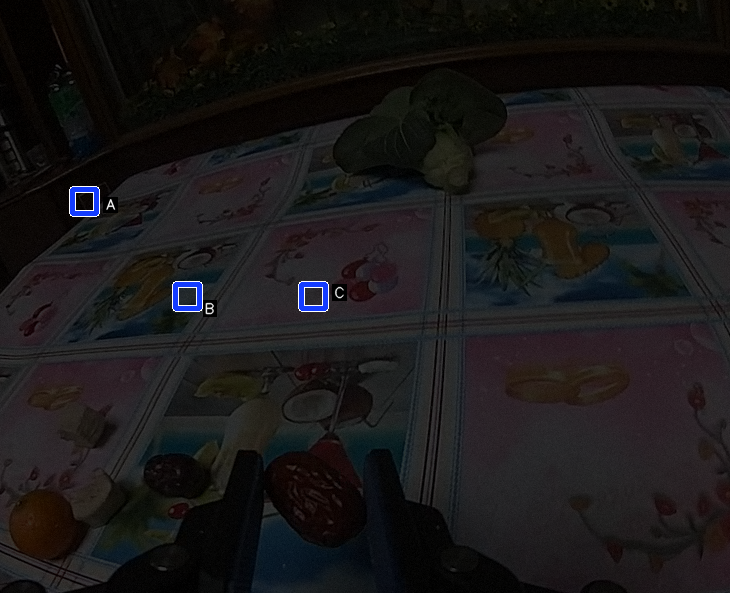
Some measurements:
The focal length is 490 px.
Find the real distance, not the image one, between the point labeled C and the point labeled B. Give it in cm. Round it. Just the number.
10
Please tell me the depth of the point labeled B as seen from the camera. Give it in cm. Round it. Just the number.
32
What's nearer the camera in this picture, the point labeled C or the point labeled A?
point labeled C
